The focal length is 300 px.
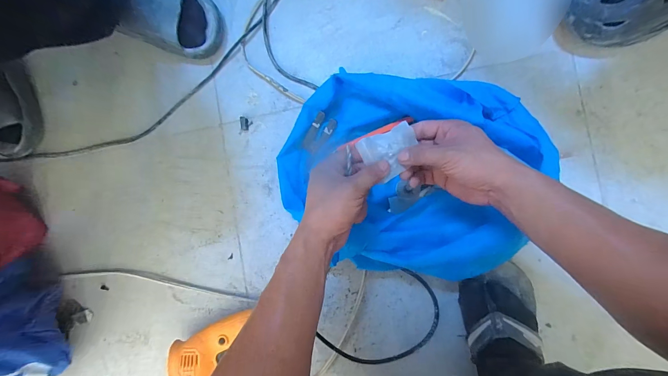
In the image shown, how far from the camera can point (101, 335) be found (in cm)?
56.6

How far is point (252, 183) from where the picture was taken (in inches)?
21.20

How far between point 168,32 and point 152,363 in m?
0.604

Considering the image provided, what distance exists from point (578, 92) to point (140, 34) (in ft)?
2.455

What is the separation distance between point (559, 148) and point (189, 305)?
27.29 inches

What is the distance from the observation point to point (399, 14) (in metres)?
0.506

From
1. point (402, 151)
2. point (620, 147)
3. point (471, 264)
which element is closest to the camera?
point (402, 151)

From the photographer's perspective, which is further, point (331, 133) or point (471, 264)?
point (331, 133)

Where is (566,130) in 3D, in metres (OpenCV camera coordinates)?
(0.365, -0.090, 0.464)

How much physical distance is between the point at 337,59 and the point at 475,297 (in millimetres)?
452

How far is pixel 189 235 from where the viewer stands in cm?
55.1

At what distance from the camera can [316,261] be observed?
301 millimetres

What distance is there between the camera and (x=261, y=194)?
0.538 metres

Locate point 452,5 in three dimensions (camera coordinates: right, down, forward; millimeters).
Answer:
(197, -303, 492)

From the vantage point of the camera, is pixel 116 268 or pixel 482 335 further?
pixel 116 268

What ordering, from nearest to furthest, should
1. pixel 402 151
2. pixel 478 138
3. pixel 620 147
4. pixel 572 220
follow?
1. pixel 572 220
2. pixel 478 138
3. pixel 402 151
4. pixel 620 147

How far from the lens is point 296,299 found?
28.4cm

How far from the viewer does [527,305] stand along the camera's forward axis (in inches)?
17.71

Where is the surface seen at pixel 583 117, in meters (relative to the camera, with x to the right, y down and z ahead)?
(0.387, -0.110, 0.460)

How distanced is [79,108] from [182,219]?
0.305m

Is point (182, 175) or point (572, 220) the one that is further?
point (182, 175)

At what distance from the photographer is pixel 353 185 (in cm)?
31.6

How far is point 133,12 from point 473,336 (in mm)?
761
